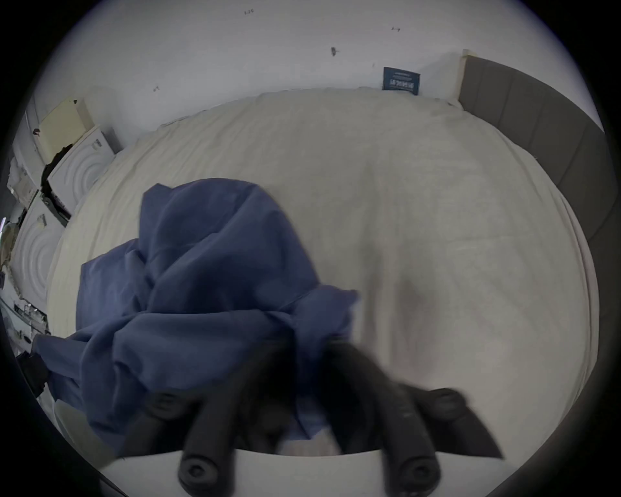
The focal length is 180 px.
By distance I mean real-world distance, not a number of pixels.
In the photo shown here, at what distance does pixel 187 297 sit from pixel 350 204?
15.9 centimetres

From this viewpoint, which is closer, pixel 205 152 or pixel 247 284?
pixel 247 284

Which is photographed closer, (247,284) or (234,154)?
(247,284)

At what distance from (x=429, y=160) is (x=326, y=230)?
181 millimetres

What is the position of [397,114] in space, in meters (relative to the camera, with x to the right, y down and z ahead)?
(0.189, -0.294, 0.300)

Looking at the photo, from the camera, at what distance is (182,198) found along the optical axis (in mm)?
165

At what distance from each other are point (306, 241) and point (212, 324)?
0.311ft

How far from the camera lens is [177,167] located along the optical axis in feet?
0.84

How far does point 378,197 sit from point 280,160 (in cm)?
13.2

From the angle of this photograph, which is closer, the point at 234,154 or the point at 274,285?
the point at 274,285

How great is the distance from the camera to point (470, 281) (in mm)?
115

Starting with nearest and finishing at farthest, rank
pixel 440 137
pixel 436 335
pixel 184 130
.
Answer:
pixel 436 335 < pixel 440 137 < pixel 184 130

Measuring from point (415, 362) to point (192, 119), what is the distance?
900 millimetres

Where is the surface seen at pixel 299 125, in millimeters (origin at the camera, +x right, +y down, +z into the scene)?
(-20, -218, 278)

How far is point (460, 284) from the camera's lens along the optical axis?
11.6 cm

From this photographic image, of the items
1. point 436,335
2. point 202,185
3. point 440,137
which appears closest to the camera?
point 436,335

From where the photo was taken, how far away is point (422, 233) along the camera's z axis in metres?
0.14

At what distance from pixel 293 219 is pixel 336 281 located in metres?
0.07

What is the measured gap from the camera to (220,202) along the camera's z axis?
0.551 ft

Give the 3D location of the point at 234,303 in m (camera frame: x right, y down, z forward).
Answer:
(-0.056, 0.040, 0.123)

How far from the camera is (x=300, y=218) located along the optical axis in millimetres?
161

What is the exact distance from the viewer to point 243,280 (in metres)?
0.13

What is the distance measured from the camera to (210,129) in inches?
13.87
